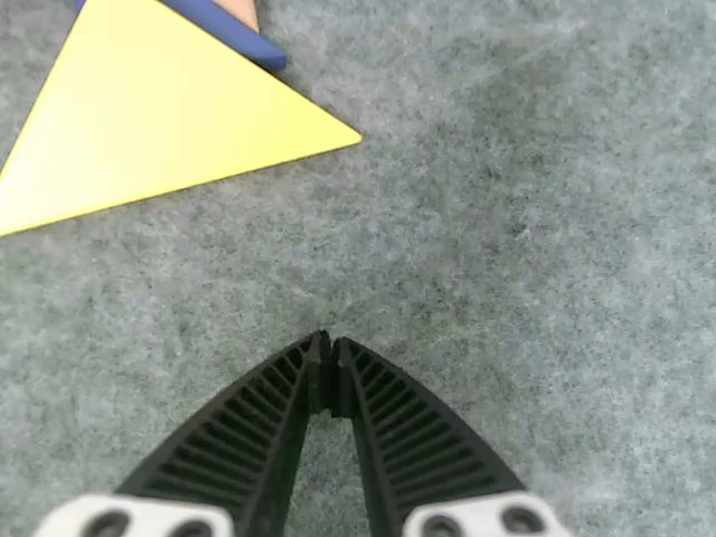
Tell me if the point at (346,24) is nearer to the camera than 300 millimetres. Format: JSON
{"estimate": true}
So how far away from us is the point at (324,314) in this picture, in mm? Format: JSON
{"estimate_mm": 135}
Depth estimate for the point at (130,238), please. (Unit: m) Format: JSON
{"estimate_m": 0.129}
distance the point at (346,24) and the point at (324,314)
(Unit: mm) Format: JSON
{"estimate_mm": 82}
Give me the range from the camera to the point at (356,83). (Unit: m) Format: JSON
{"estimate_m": 0.142}
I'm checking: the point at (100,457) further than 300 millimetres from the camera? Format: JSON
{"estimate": false}
